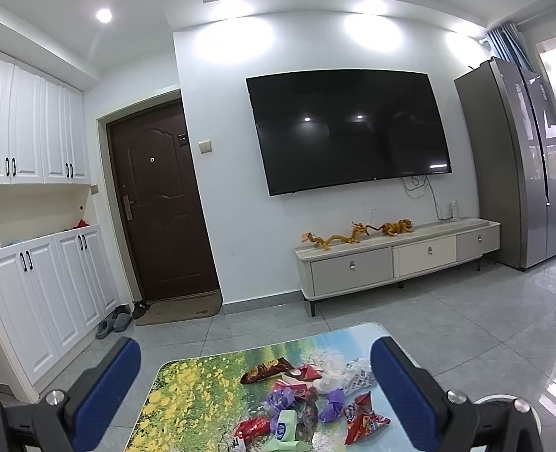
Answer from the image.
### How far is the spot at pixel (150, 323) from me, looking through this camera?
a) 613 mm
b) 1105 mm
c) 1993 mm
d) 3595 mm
c)

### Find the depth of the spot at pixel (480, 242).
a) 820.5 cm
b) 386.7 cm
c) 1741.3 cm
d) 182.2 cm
d)

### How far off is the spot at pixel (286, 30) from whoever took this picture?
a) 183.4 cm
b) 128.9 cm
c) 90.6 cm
a)

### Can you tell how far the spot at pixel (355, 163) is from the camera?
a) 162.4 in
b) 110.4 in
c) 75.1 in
c)

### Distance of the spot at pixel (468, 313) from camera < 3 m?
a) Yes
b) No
a)

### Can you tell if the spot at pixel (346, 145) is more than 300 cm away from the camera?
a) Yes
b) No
b)

